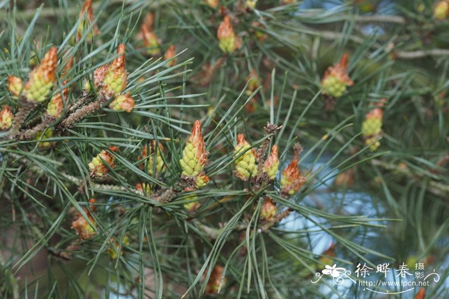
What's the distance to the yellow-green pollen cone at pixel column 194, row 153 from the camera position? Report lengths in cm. Approx. 36.6 centimeters
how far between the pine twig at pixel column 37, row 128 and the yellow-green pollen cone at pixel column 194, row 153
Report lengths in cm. Approx. 7.0 centimeters
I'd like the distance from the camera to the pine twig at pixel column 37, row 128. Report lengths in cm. Approx. 35.9 centimeters
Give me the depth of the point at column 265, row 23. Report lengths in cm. Approx. 50.0 centimeters
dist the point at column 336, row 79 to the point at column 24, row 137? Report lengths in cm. Approx. 23.0 centimeters
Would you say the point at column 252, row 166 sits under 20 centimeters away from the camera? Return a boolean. False
